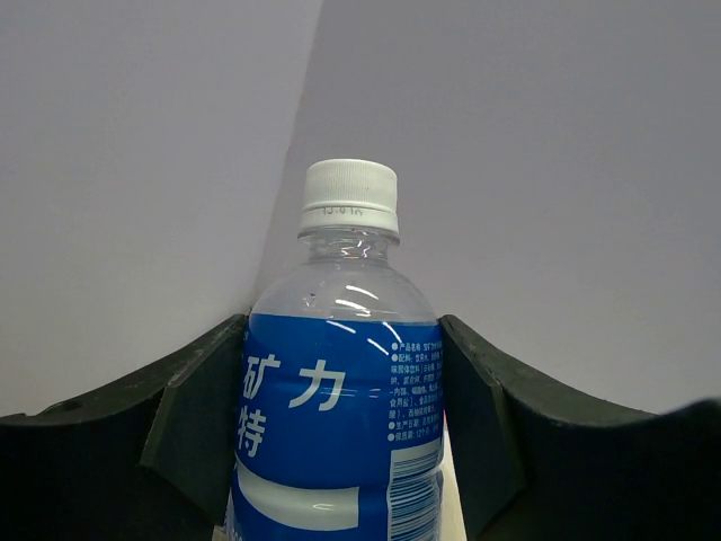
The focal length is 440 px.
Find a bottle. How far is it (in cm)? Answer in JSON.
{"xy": [339, 438], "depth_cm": 10.5}
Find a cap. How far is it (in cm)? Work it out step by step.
Pixel: (349, 192)
Edge pixels: (305, 196), (396, 198)
Apparent size = √((396 − 305)² + (198 − 196)²) = 91 px
Physical size ≈ 2.8 cm
Distance from the camera = focal length × physical size ÷ apparent size = 440 × 2.8 ÷ 91 = 13.5 cm
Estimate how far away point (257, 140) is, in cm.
51.8
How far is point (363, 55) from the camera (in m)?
0.516
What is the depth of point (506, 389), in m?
0.084
